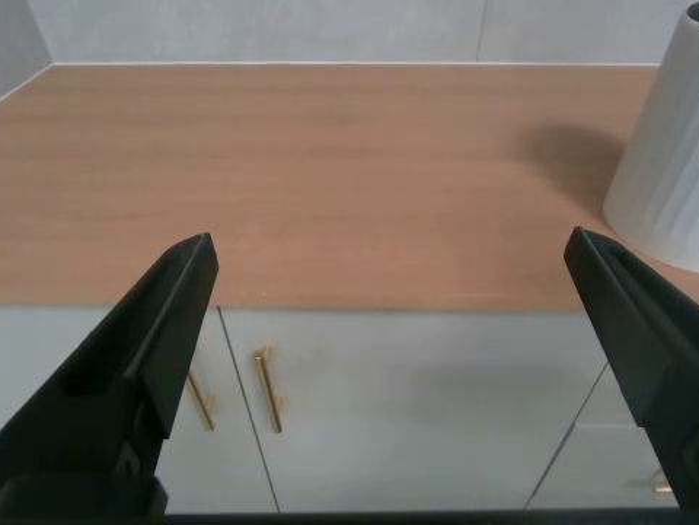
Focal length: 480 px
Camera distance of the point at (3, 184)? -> 55.8 cm
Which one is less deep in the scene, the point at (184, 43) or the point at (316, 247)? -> The point at (316, 247)
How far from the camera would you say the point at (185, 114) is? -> 70.0 cm
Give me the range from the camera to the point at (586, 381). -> 51.5 cm
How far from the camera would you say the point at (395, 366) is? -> 49.7 cm
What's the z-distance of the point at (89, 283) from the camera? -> 42.7 cm
